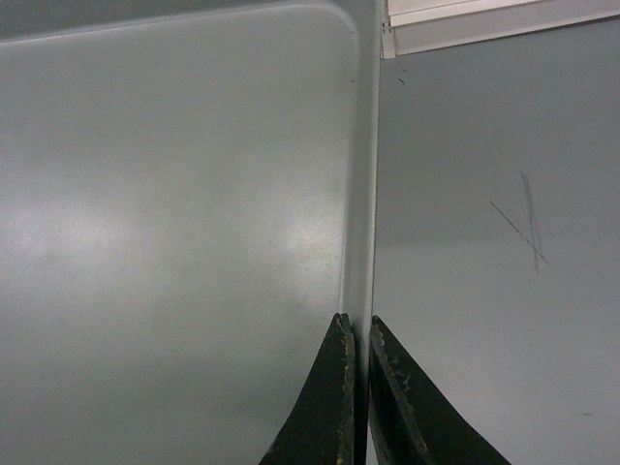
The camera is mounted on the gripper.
By how much does the camera's distance to the spot at (114,192) exceed its distance to the spot at (323,281)? Measure in centimeters. No need to be exact.
I'd say 2cm.
By how much does the camera's distance to the spot at (120,316) exceed its distance to the spot at (384,339)? Measure in centimeters. No need to be exact.
I'd say 3cm.
Quick one: depth of the spot at (53,339)? Measure in centimeters. No need to be exact.
Roughly 12cm from the viewpoint.
Not the pixel distance, the real one: how far is the spot at (370,200) from the spot at (323,281)? Measure in centimeters. No need to be exact.
Just about 3cm.
